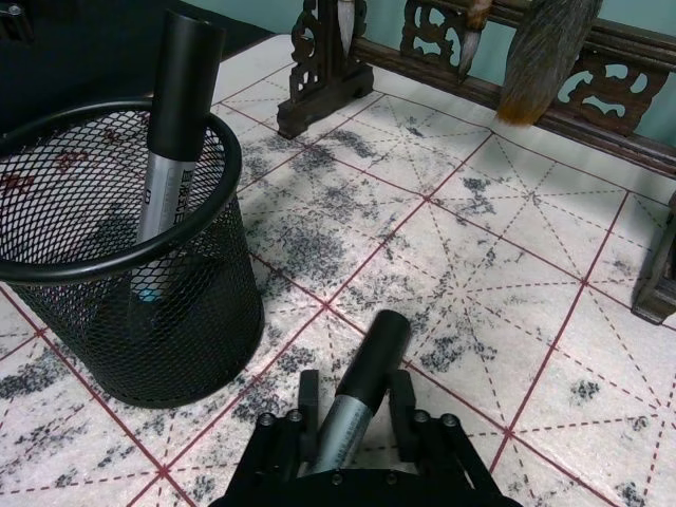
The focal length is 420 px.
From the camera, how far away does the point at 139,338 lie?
0.458 ft

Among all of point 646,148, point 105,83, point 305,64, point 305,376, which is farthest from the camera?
point 105,83

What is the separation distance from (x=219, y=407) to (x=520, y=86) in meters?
0.207

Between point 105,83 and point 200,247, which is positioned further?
point 105,83

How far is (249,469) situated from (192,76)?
0.121 m

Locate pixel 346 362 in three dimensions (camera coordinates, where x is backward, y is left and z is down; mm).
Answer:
(-193, -5, 51)

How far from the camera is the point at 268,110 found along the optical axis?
0.337 meters

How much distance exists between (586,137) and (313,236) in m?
0.158

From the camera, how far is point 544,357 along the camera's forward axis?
19.5cm

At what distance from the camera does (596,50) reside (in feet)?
0.650

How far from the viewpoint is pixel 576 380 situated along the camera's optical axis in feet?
0.616

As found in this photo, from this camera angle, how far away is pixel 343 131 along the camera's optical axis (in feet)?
1.039

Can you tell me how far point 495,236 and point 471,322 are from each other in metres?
0.065

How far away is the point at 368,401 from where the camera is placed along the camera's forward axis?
167 millimetres

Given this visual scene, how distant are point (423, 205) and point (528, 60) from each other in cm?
9.8

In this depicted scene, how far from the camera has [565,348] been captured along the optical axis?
0.198m

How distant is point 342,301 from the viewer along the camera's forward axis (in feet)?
0.705

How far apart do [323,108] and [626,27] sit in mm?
195

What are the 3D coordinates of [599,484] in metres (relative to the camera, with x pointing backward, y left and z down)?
(-0.160, -0.103, 0.090)

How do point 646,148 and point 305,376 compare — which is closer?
point 305,376

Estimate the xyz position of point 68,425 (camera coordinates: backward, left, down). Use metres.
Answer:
(-0.171, 0.111, 0.071)

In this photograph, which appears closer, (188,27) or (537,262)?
(188,27)

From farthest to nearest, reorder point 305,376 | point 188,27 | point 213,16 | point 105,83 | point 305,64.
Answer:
1. point 213,16
2. point 105,83
3. point 305,64
4. point 305,376
5. point 188,27
